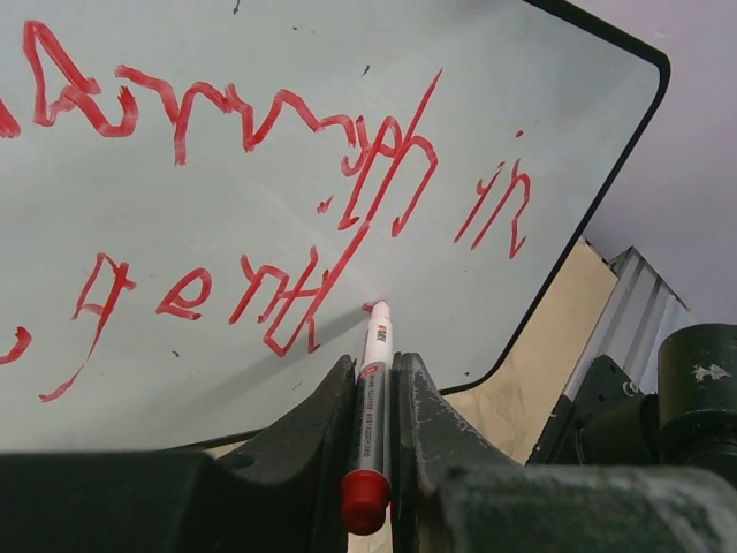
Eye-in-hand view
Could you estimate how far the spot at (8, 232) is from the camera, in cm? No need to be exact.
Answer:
13 cm
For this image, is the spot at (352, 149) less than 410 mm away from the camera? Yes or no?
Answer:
yes
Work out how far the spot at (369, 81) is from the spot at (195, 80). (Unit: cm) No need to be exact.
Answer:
5 cm
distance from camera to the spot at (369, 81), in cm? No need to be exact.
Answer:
15 cm
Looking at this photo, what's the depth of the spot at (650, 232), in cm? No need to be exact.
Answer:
53 cm
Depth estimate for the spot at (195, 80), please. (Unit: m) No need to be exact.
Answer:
0.13 m
